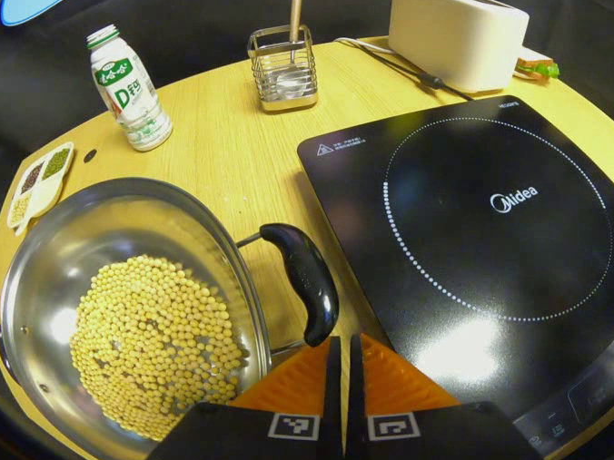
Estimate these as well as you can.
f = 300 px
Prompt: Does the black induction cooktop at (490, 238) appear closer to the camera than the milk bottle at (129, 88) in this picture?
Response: yes

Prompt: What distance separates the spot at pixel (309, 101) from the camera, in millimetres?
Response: 330 mm

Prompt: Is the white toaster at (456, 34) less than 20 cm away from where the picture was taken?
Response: no

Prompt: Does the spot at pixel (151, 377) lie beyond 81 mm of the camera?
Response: yes

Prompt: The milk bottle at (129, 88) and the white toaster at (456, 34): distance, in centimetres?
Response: 41.0 cm

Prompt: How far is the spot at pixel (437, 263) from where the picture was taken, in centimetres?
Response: 15.7 cm

